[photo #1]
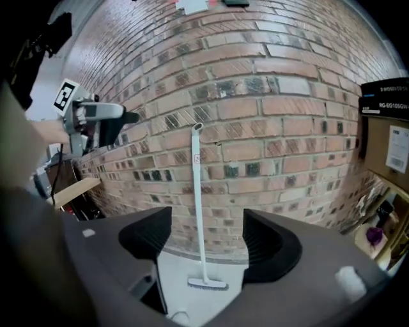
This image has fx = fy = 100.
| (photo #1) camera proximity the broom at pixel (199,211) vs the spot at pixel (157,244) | The spot at pixel (157,244) |
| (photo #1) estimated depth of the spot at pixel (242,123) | 9.5 inches |
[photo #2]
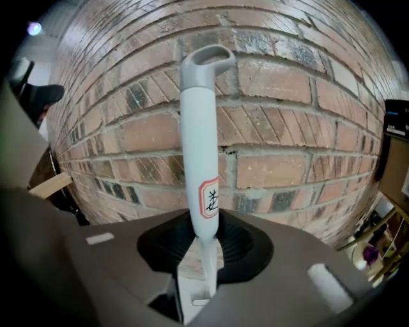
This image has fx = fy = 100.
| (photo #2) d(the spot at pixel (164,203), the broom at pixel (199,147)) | 6.3 inches |
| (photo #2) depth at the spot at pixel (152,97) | 4.4 inches |
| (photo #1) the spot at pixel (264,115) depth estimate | 8.7 inches |
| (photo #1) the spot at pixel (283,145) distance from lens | 9.2 inches |
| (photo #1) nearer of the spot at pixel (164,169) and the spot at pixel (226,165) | The spot at pixel (226,165) |
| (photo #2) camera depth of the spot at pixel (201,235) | 3.2 inches |
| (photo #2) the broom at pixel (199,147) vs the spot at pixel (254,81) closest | The broom at pixel (199,147) |
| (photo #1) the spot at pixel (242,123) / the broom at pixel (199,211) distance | 11.7 inches |
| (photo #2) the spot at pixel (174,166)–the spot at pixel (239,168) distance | 3.6 inches |
